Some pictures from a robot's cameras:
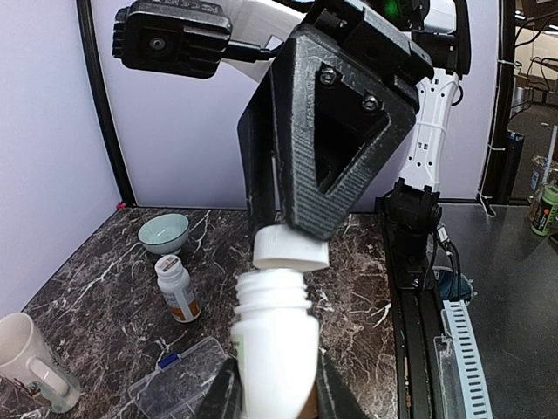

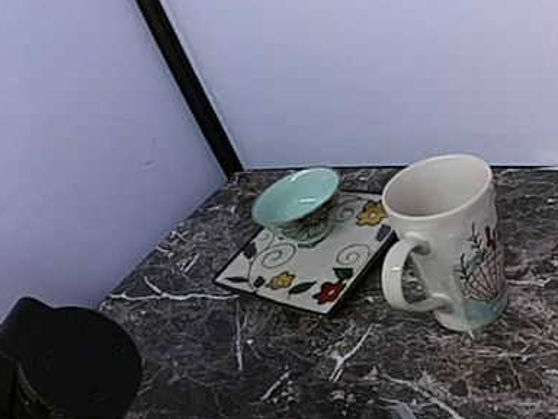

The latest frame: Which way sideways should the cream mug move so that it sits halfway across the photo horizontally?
left
